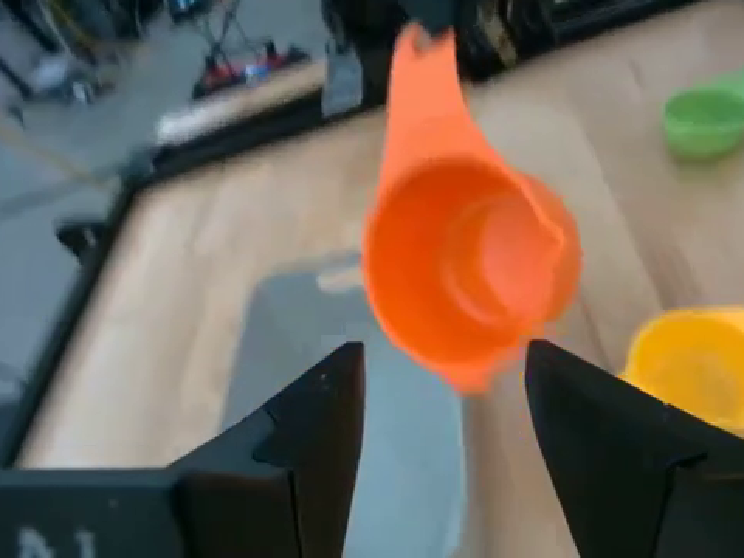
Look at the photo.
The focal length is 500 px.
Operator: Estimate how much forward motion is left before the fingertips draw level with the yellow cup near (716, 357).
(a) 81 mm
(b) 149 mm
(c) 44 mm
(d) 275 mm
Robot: b
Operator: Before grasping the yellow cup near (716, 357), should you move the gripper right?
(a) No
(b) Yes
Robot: b
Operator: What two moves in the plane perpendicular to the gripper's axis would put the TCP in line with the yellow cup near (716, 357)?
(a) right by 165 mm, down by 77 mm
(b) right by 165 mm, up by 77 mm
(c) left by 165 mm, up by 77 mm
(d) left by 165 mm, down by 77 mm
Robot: a
